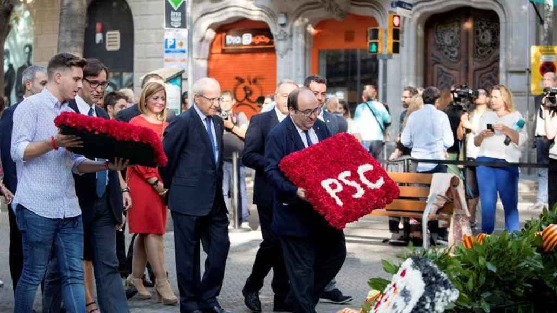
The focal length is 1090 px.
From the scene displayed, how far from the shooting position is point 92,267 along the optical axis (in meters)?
8.01

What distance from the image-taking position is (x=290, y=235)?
749 cm

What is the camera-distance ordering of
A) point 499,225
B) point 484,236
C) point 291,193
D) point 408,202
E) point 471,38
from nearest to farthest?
1. point 484,236
2. point 291,193
3. point 408,202
4. point 499,225
5. point 471,38

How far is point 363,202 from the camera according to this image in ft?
23.6

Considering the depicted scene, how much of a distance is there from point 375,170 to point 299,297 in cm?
102

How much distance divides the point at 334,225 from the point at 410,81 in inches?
734

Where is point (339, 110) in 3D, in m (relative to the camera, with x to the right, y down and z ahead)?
(0.97, -0.74, 17.48)

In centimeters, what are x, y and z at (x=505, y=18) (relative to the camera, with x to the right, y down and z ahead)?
(490, -298, 2358)

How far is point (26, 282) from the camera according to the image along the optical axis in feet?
22.2

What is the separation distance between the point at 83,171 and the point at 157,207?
248 cm

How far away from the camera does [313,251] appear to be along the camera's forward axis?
7582mm

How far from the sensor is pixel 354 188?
23.7ft

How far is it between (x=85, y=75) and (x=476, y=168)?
6.37 m

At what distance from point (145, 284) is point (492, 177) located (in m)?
4.39

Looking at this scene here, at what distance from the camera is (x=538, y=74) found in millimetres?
18547

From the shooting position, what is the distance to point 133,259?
952 cm

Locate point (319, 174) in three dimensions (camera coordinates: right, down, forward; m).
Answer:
(0.27, 0.12, 7.18)

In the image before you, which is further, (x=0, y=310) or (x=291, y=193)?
(x=0, y=310)

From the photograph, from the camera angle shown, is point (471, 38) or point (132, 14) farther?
point (132, 14)

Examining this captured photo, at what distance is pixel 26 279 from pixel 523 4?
59.8 ft

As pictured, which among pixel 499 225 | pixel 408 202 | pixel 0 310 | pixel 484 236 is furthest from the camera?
pixel 499 225

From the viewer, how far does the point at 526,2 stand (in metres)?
23.1

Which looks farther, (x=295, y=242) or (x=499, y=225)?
(x=499, y=225)
